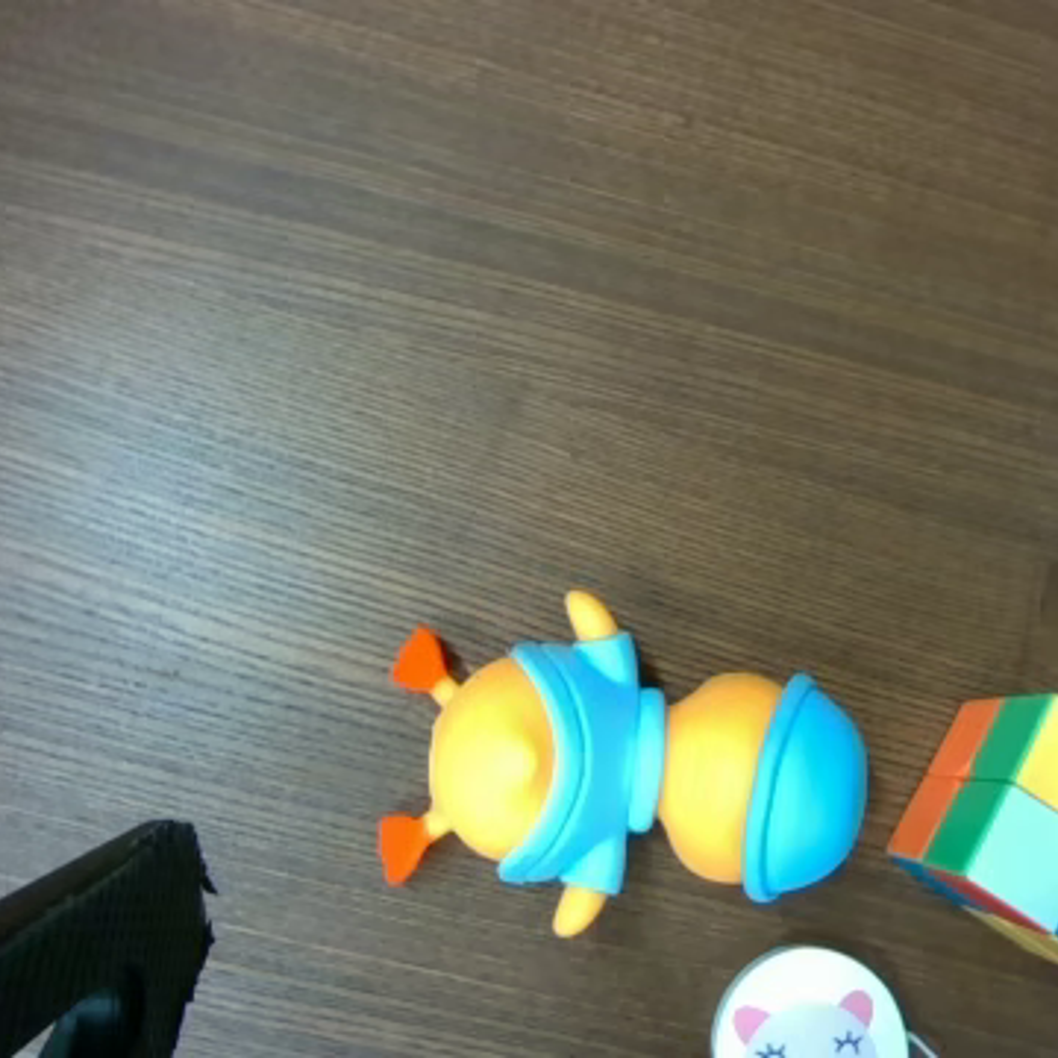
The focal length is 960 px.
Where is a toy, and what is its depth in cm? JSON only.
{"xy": [568, 765], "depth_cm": 20.9}
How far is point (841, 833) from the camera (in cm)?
22.2
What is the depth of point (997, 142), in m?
0.323
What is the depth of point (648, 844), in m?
0.254
